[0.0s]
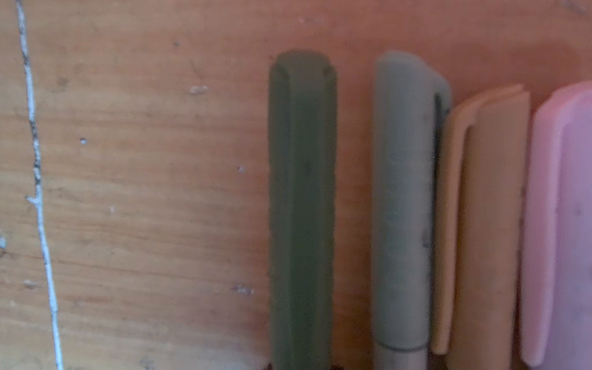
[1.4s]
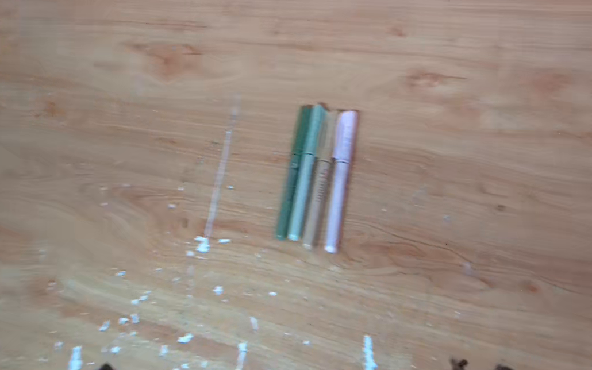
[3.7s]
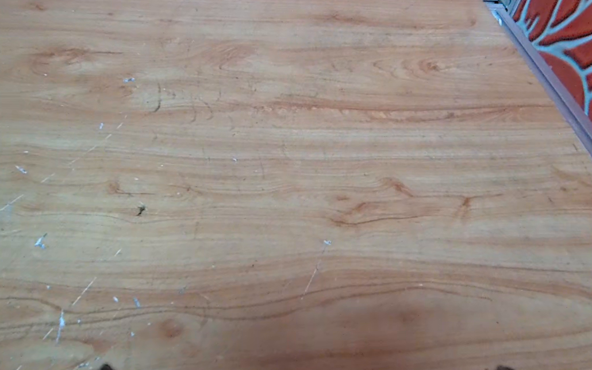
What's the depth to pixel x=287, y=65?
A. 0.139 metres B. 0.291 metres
B. 0.291 metres
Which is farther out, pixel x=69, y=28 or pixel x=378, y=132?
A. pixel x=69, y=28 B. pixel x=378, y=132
A. pixel x=69, y=28
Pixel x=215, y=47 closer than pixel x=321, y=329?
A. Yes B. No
B. No
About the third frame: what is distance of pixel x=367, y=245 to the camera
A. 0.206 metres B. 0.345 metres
A. 0.206 metres
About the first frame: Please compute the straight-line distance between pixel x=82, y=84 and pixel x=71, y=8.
0.018 metres.
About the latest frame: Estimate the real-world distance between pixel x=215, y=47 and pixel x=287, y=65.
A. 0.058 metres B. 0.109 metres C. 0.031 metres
A. 0.058 metres
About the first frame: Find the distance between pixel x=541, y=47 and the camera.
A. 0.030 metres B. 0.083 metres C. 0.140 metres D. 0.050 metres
B. 0.083 metres
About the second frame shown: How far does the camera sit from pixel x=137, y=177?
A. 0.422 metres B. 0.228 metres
A. 0.422 metres
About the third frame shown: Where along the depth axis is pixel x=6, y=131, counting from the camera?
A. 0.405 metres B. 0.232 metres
B. 0.232 metres
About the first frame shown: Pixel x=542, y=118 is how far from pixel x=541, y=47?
0.019 metres.
